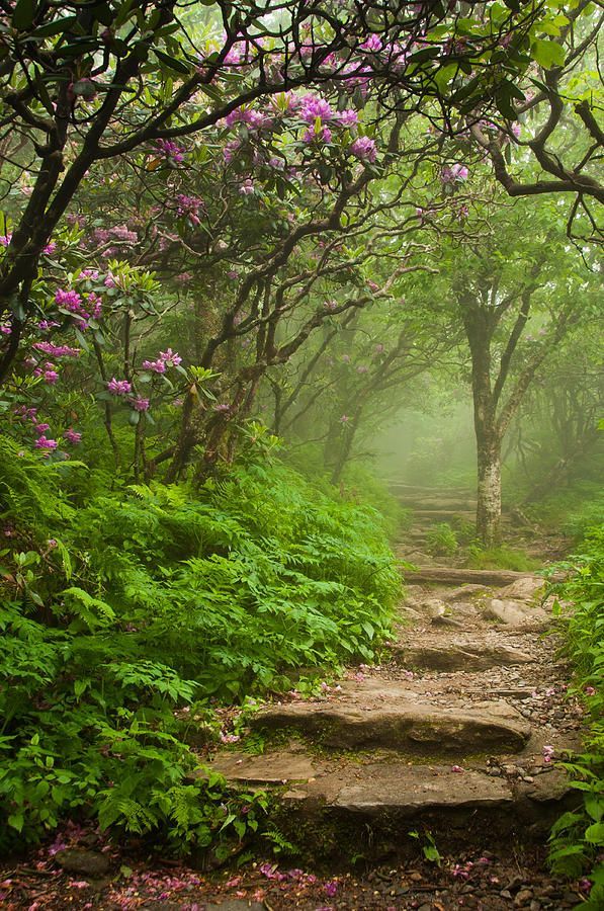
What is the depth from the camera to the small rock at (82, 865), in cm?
262.5
